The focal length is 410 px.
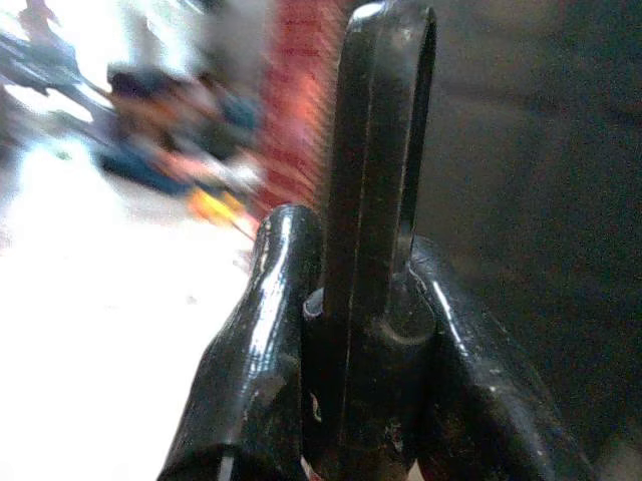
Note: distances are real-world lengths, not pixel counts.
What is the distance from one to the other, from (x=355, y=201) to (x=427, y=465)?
1.66 inches

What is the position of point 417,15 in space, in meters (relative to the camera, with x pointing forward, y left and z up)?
(0.056, -0.013, 0.031)

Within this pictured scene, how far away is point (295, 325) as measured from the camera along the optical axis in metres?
0.06

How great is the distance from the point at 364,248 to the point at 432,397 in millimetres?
26

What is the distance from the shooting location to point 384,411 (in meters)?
0.06

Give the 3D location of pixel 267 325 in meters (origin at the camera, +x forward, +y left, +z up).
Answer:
(0.060, 0.008, -0.013)

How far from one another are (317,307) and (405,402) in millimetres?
20

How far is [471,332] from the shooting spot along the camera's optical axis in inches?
2.37

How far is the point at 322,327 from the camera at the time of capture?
0.06 m

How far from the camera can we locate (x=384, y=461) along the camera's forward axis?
0.217 feet

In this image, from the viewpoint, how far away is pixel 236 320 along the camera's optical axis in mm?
63

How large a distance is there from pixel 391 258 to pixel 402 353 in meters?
0.01

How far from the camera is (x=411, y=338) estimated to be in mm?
60

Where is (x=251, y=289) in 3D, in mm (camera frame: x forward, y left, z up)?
(70, 12, -9)

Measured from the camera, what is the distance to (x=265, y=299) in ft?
0.21

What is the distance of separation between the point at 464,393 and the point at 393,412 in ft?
0.04

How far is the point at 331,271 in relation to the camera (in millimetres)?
60

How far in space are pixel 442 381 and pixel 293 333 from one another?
23mm
